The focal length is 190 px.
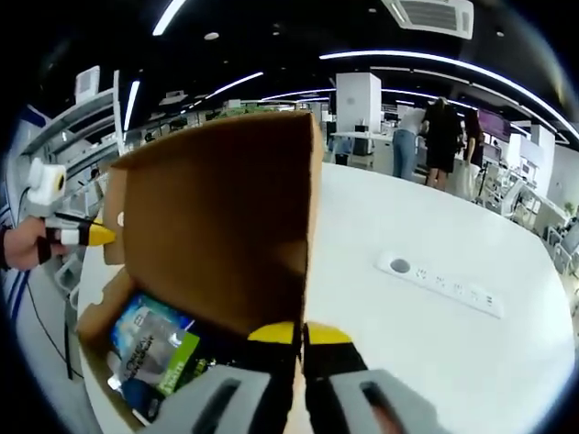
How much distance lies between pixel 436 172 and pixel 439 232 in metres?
2.278

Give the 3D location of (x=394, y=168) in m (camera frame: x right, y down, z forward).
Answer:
(1.457, -0.711, 2.380)

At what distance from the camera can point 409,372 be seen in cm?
14.2

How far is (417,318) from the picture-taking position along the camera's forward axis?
208 millimetres

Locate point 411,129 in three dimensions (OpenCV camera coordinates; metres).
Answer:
(1.519, -1.146, 1.917)

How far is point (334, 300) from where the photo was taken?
0.870 ft

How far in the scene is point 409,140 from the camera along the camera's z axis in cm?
200.5

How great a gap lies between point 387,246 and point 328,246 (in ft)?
0.424

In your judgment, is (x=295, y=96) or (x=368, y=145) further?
(x=295, y=96)

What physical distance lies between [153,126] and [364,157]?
6.071 metres

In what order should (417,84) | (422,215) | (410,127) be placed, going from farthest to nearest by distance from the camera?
1. (417,84)
2. (410,127)
3. (422,215)

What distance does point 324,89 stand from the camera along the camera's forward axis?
5019mm

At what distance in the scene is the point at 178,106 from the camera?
4.626m

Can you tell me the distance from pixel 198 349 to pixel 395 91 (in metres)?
6.887

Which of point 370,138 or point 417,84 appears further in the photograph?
point 417,84

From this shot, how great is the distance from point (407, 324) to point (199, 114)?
6.783m

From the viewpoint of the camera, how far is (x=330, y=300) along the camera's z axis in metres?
0.266

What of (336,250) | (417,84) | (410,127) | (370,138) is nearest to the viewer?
(336,250)

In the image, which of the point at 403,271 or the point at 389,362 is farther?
the point at 403,271

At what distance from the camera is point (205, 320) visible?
162mm

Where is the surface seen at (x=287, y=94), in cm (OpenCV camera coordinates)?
(-11.0, -404.6, 547.0)

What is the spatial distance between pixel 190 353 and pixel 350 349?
0.505ft

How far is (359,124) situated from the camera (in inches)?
182.74
